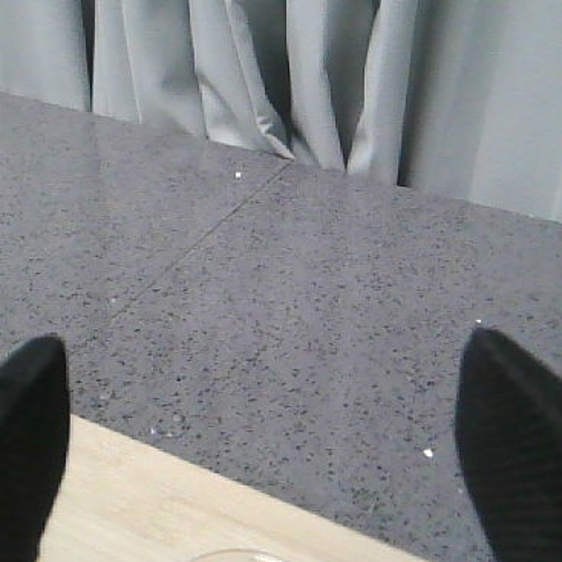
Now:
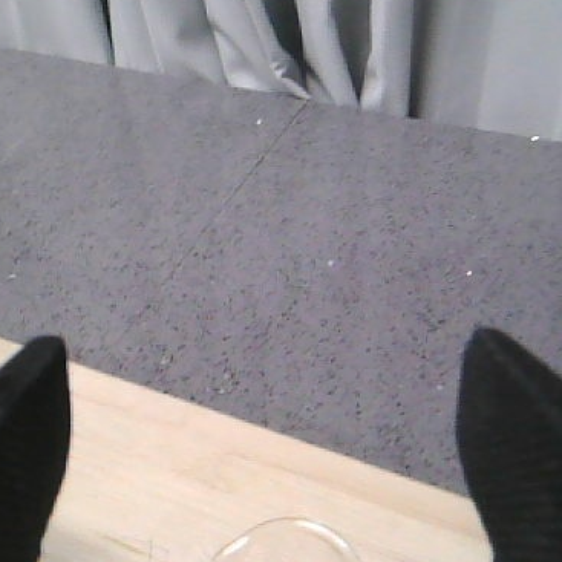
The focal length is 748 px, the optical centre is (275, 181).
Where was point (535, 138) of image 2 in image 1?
[531, 216]
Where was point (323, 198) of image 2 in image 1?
[303, 250]
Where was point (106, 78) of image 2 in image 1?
[81, 122]
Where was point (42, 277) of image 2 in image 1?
out of view
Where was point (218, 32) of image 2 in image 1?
[204, 85]
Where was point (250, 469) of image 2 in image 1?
[195, 518]
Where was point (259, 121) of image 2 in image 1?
[239, 174]
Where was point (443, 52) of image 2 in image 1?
[438, 122]
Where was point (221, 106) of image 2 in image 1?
[200, 157]
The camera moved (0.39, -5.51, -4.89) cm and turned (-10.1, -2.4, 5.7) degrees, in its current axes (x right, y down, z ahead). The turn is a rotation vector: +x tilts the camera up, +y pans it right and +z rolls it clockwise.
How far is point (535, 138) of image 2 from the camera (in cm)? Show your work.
Same point in image 1: (531, 216)
Lens distortion: small
With the camera's turn undone = (531, 216) rotated by (10.1, 2.4, -5.7) degrees = (565, 55)
Shift in y = 55 - 138 = -83 px
Pixels from centre = 55 - 181 = -126 px
Depth = (focal length * move down - pixels from centre * move ahead) / shift = (748 * (-5.51) - (-126) * (-4.89)) / (-83) = (-4121.48 - 616.14) / (-83) = -4737.62 / (-83) = 57.1 cm
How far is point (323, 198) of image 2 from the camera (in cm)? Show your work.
Same point in image 1: (303, 250)
Lens distortion: small
With the camera's turn undone = (303, 250) rotated by (10.1, 2.4, -5.7) degrees = (335, 113)
Shift in y = 113 - 198 = -85 px
Pixels from centre = 113 - 181 = -68 px
Depth = (focal length * move down - pixels from centre * move ahead) / shift = (748 * (-5.51) - (-68) * (-4.89)) / (-85) = (-4121.48 - 332.52) / (-85) = -4454 / (-85) = 52.4 cm
